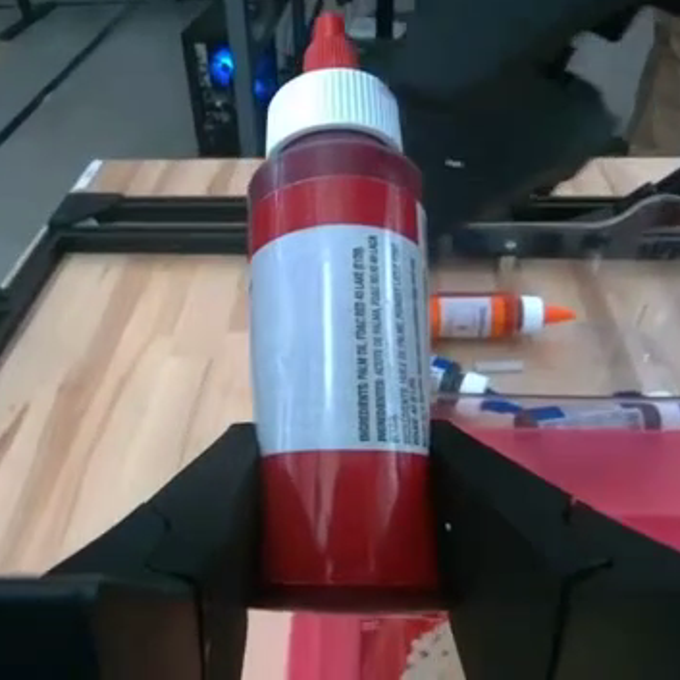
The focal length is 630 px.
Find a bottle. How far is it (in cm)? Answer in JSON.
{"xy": [336, 216], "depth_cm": 10.3}
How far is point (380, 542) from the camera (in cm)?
8.8
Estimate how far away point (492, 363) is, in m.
0.469
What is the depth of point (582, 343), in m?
0.476
